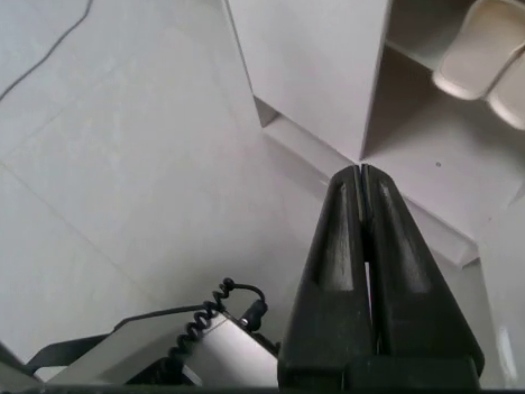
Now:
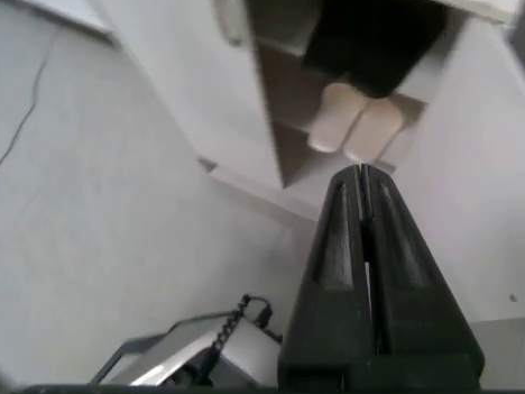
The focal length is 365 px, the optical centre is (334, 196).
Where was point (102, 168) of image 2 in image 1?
[139, 104]
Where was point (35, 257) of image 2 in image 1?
[38, 189]
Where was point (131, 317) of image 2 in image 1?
[125, 287]
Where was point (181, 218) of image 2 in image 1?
[214, 178]
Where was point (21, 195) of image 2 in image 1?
[44, 117]
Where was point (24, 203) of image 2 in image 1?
[44, 126]
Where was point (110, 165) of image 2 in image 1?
[149, 102]
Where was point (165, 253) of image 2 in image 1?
[185, 216]
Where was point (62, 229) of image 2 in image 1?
[76, 163]
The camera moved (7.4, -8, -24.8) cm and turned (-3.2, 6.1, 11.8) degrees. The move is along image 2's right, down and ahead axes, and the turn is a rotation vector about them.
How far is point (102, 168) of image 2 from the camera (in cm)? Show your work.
Same point in image 1: (139, 104)
Lens distortion: small
With the camera's turn undone = (139, 104) rotated by (3.2, -6.1, -11.8) degrees = (64, 125)
Parallax in y = 125 - 168 = -43 px
Pixels from centre = 125 - 196 = -71 px
Depth = (focal length * move down - pixels from centre * move ahead) / parallax = (365 * (-8) - (-71) * (-24.8)) / (-43) = (-2920 - 1760.8) / (-43) = -4680.8 / (-43) = 108.9 cm
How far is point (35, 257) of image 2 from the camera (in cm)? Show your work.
Same point in image 1: (38, 189)
Lens distortion: too large to triangulate
Depth ≈ 99.5 cm
